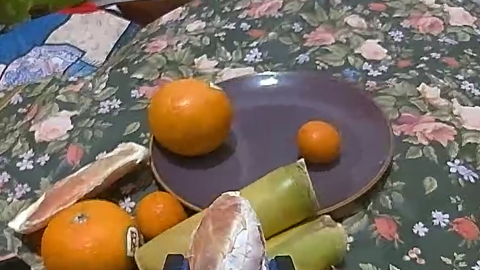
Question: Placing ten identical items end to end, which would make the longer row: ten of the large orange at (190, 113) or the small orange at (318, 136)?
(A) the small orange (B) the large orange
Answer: (B) the large orange

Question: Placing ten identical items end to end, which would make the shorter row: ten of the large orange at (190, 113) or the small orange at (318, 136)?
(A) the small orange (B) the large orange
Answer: (A) the small orange

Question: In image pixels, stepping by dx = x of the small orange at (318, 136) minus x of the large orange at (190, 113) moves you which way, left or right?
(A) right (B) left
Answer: (A) right

